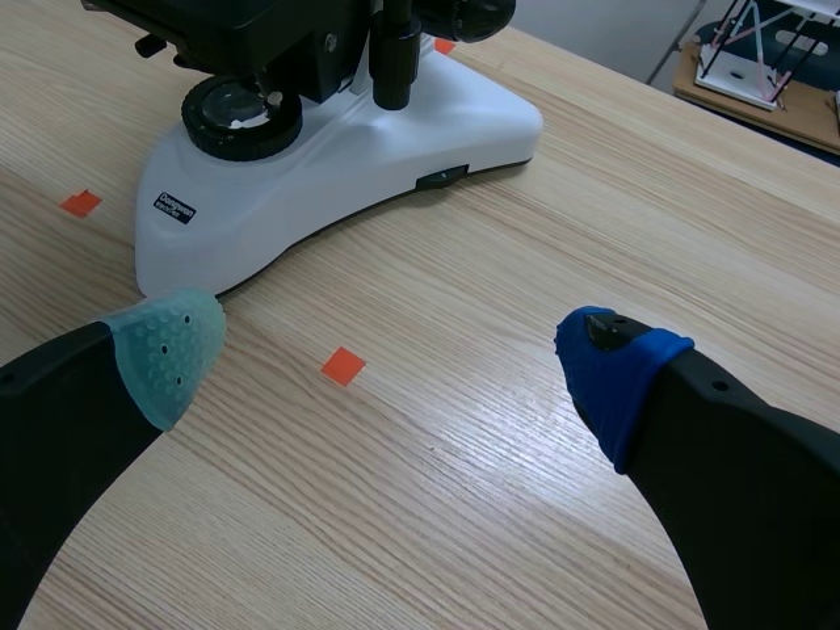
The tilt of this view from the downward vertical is 30 degrees.
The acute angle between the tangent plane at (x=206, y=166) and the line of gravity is 66 degrees.
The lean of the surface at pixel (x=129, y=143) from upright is 90 degrees.
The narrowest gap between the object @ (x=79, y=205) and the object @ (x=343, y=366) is 19.6 cm.
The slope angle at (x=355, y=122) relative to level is 25 degrees.
